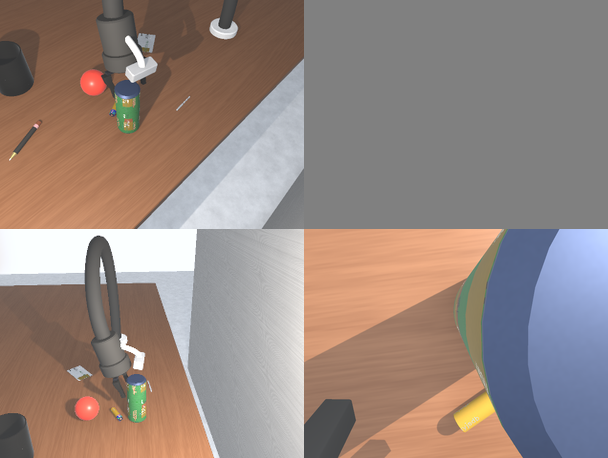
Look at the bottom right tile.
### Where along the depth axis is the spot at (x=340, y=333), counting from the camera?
Around 156 millimeters

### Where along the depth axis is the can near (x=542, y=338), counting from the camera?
Around 24 millimeters

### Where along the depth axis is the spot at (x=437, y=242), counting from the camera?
Around 150 millimeters

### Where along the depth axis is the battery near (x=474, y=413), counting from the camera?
Around 153 millimeters

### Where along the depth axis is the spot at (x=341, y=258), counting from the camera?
Around 149 millimeters

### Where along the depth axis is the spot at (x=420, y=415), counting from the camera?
Around 167 millimeters

